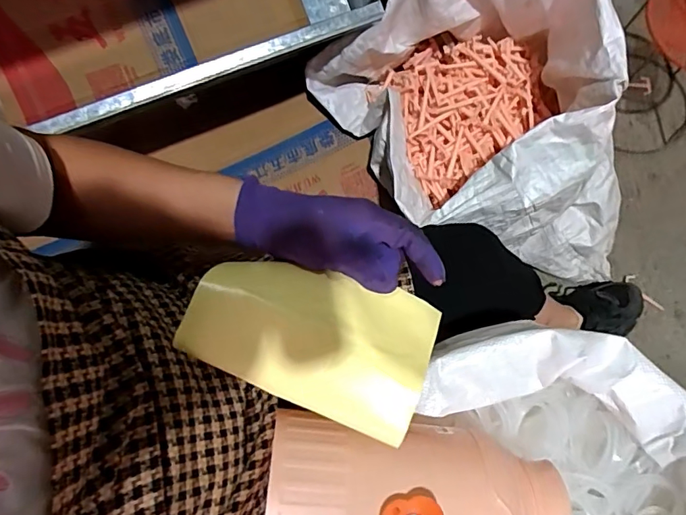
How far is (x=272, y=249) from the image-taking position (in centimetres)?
38.9

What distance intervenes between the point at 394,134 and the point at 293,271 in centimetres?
44.6

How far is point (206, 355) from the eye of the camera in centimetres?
36.3

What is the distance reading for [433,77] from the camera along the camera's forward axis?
0.832 meters

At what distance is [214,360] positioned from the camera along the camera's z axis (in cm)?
36.2

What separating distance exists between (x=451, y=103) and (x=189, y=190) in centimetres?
55.0

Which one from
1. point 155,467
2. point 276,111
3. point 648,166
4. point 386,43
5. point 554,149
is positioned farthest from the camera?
point 648,166

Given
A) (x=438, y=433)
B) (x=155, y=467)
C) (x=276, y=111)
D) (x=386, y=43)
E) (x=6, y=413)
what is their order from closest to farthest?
(x=6, y=413), (x=155, y=467), (x=438, y=433), (x=386, y=43), (x=276, y=111)

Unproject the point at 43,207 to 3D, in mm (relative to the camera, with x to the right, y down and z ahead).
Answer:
(-222, -37, 348)

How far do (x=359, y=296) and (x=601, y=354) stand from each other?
0.247 meters

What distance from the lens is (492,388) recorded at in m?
0.458

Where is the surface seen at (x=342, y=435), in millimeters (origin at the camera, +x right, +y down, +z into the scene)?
(-1, 143, 377)

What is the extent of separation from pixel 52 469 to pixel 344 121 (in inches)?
30.63

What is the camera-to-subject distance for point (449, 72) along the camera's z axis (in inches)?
33.11

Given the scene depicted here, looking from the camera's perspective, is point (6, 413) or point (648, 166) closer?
point (6, 413)

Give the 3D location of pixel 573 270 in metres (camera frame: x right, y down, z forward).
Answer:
(0.482, 0.027, 0.984)

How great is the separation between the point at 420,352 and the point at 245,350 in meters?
0.136

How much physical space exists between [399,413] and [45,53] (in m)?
0.880

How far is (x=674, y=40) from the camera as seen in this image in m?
0.948

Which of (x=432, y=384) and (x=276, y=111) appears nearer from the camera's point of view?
(x=432, y=384)

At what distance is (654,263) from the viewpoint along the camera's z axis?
3.341 ft

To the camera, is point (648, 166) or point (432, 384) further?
point (648, 166)

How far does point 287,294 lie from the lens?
37.6 cm
